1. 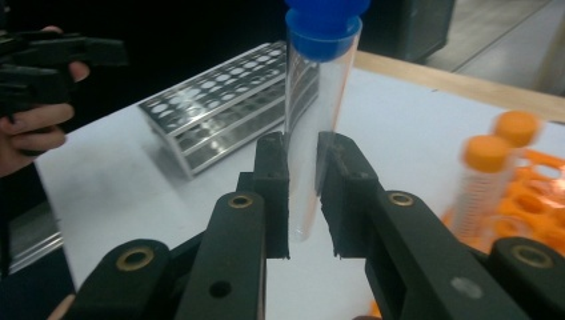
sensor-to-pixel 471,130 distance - 35.0 centimetres
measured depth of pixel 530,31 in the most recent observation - 204.1 centimetres
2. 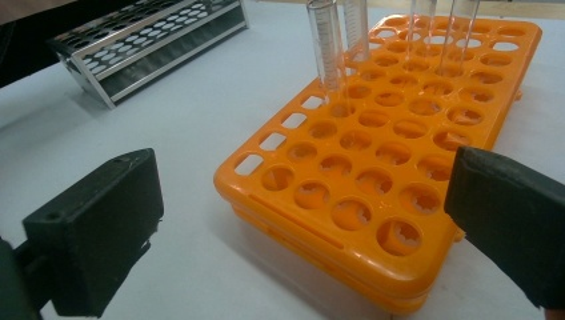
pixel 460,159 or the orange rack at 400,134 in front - Pixel 460,159
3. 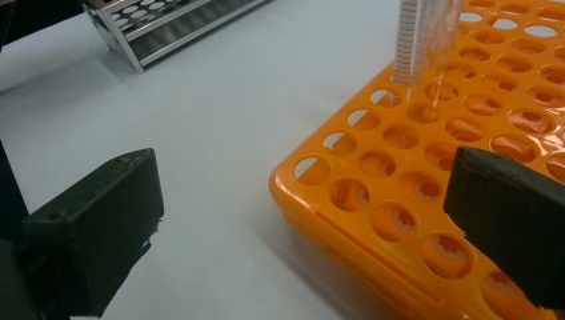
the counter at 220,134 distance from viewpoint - 24.5 centimetres
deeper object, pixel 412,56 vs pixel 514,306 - Pixel 412,56
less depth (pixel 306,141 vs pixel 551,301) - Pixel 551,301
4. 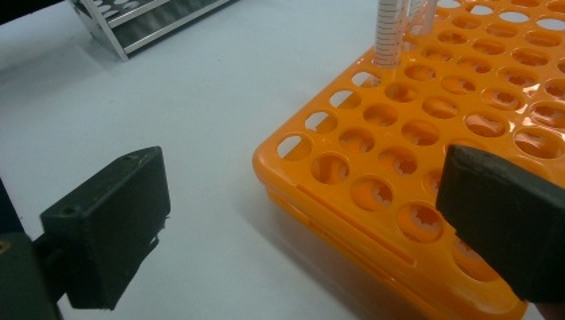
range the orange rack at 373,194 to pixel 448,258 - 3.9 centimetres
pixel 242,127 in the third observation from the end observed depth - 27.9 centimetres
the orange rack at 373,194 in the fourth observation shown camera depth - 13.2 centimetres
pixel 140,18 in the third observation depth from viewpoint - 30.9 centimetres
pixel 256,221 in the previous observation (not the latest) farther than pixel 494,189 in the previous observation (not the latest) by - 11.7 centimetres
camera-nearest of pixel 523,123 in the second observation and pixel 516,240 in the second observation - Pixel 516,240 in the second observation
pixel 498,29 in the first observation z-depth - 210.8 centimetres
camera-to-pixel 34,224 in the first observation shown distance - 116.7 centimetres
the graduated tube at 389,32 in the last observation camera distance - 16.6 centimetres
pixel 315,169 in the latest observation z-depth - 14.1 centimetres
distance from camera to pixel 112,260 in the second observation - 6.6 centimetres
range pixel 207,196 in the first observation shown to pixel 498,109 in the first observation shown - 38.5 centimetres
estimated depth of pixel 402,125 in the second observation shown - 17.0 centimetres
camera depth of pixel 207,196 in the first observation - 33.3 centimetres
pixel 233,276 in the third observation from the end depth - 17.6 centimetres
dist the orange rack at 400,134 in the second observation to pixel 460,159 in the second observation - 9.8 centimetres
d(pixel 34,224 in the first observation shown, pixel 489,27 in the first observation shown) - 303.4 centimetres
